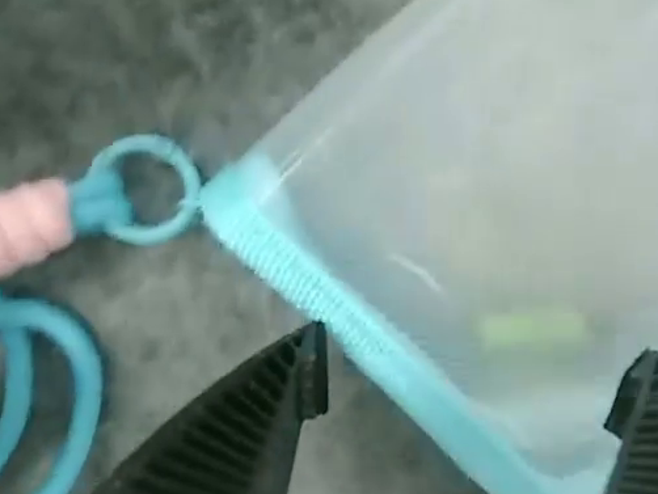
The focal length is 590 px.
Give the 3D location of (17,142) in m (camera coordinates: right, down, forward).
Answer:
(-0.067, -0.023, 0.134)

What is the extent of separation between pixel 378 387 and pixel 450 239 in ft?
0.138

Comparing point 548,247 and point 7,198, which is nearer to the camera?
point 7,198

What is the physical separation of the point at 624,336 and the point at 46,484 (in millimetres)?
147

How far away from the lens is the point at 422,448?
153 millimetres

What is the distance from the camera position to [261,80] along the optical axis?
13.4 cm

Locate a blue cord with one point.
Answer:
[24, 368]

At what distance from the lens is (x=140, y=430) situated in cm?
14.7

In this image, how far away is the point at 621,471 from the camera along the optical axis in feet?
0.284

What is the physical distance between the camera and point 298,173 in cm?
13.8

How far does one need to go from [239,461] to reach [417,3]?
0.337 ft

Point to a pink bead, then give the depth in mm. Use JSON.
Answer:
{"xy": [3, 236], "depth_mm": 119}

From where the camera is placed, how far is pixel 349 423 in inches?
5.89

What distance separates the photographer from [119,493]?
0.271 feet

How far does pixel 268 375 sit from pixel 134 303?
0.047 metres

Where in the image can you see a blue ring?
[143,191]

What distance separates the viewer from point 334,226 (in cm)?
14.0

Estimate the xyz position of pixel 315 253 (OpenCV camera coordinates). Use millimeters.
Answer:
(-3, 2, 141)
